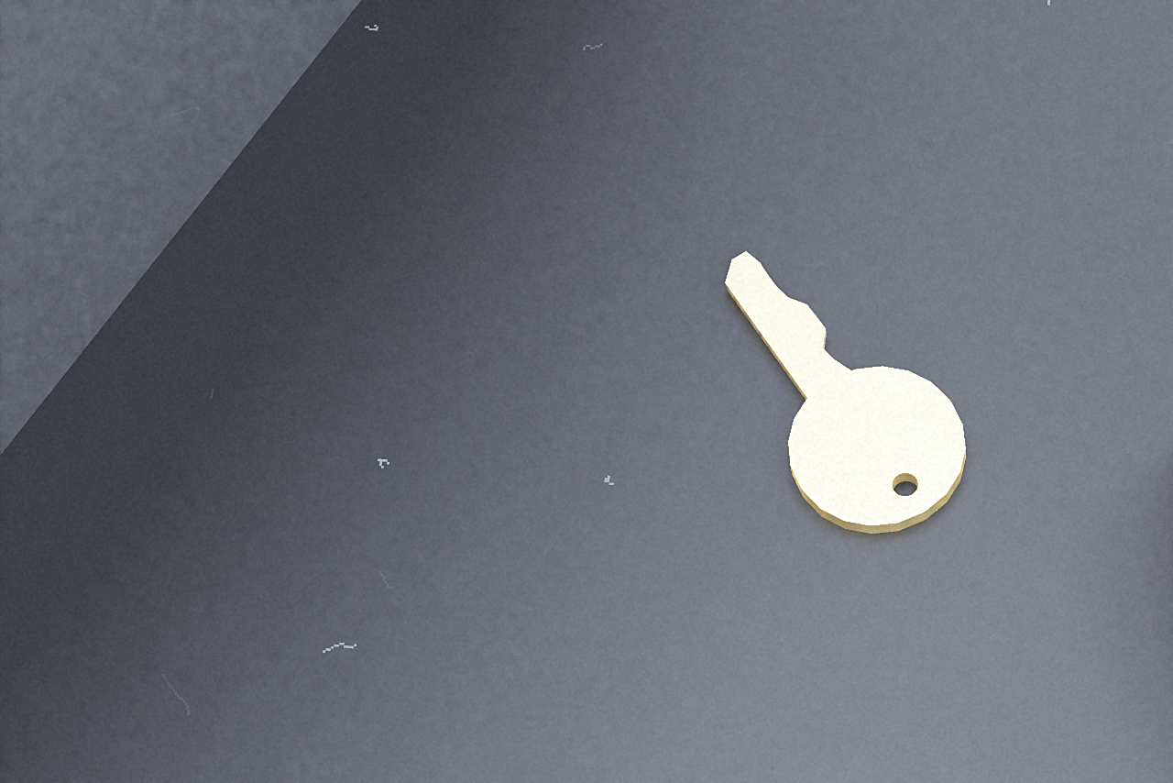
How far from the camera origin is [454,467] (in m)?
0.51

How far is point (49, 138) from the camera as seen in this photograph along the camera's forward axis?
0.49 m

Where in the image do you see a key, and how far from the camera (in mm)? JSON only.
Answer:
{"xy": [854, 419], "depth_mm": 502}

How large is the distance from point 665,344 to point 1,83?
11.3cm

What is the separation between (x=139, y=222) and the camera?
0.53 meters

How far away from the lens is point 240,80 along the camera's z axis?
0.53m

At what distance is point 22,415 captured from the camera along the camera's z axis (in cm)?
52.2

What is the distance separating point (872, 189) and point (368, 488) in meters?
0.09

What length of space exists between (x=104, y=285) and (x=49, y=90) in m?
0.05

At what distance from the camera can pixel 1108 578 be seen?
488 millimetres

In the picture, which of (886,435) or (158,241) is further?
(158,241)

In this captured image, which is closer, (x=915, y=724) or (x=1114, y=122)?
(x=915, y=724)

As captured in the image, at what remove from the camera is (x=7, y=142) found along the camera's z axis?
18.96 inches

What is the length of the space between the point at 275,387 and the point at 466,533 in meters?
0.04

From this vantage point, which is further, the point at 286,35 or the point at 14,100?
the point at 286,35

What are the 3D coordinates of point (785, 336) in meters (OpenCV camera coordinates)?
(0.031, -0.009, 0.511)

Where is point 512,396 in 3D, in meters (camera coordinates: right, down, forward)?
(-0.012, 0.001, 0.515)

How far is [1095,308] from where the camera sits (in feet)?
1.67
